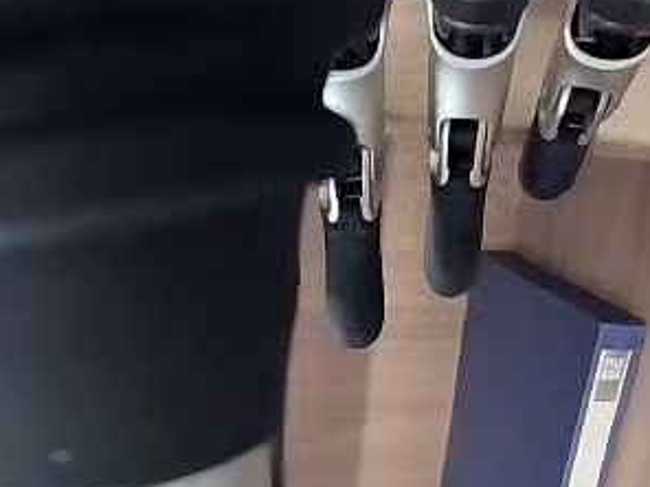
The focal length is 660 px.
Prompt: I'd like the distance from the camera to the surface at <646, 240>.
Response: 0.440 metres

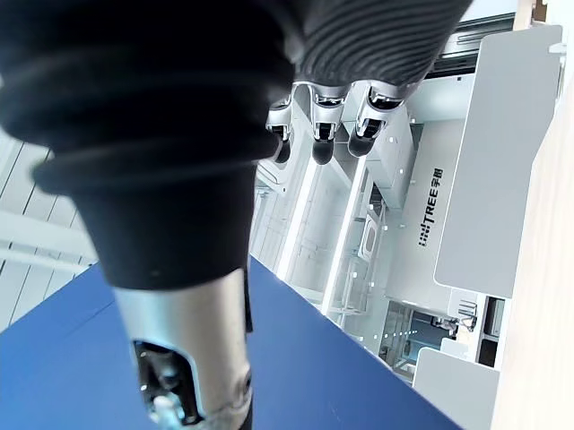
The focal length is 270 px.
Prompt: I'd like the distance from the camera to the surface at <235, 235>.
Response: 0.064 metres

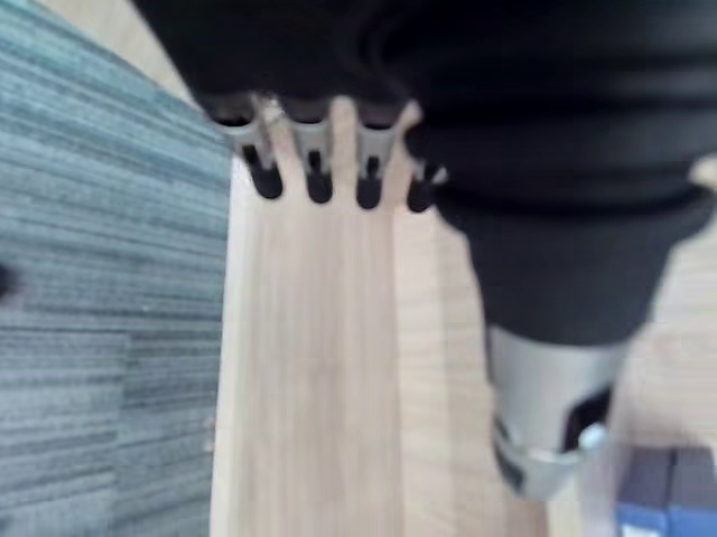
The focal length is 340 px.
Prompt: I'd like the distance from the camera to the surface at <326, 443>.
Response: 0.549 metres

